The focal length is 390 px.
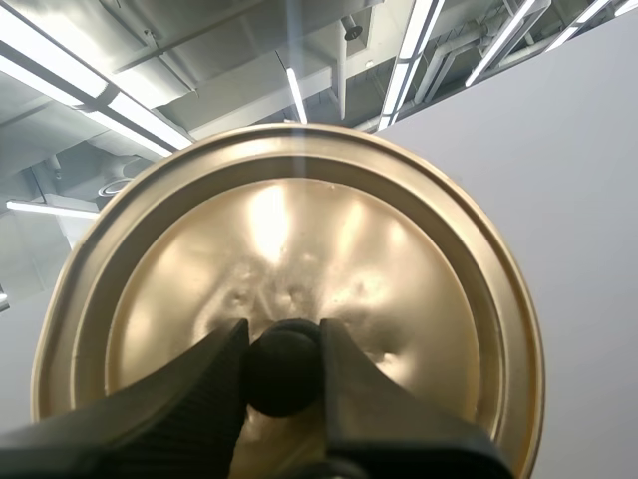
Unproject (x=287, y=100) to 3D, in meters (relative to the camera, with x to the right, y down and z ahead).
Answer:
(-0.331, -1.185, 3.322)

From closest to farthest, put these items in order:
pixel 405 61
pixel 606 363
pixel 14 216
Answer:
pixel 606 363
pixel 405 61
pixel 14 216

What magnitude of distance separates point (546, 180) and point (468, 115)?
0.347 ft

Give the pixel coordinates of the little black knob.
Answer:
(284, 374)

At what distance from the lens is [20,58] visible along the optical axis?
105.3 cm

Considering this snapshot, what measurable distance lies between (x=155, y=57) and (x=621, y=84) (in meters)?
2.370

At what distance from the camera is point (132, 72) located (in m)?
2.232

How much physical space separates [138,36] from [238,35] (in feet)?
1.788

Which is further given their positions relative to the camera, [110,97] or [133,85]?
[133,85]

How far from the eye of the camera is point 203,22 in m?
2.101

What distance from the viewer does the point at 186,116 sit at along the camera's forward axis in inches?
118.55

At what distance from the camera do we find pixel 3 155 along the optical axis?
235.9 cm

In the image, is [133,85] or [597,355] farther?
[133,85]

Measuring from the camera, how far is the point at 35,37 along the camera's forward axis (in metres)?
1.017

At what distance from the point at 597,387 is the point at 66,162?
3560 mm

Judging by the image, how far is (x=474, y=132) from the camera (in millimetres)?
414

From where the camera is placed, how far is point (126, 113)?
1491 millimetres

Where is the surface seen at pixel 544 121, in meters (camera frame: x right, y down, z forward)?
(0.229, -0.123, 0.403)

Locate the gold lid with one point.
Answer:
(300, 221)
